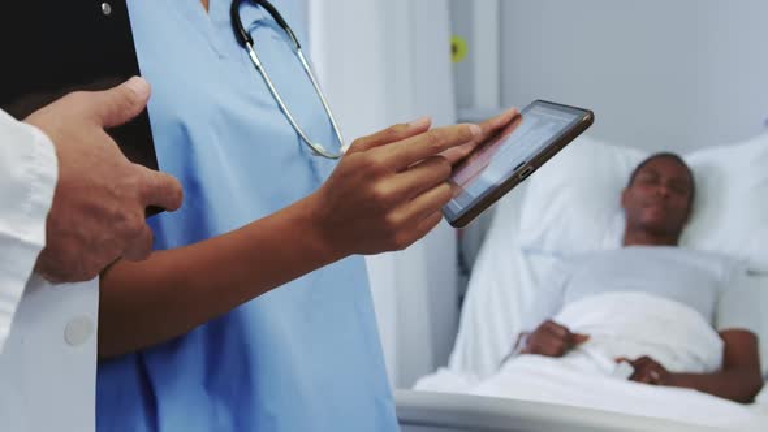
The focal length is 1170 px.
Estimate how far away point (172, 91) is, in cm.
102.1
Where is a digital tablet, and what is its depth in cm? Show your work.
Location: (512, 156)
Edge pixels: (443, 212), (574, 107)
Size in the image = sqrt((574 - 443)^2 + (212 - 107)^2) = 168 px
Real size ≈ 15.5 cm
Depth = focal length * real size / size in the image = 1170 * 15.5 / 168 = 107.9 cm
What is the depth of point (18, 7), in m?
0.887
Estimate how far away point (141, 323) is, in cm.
99.3
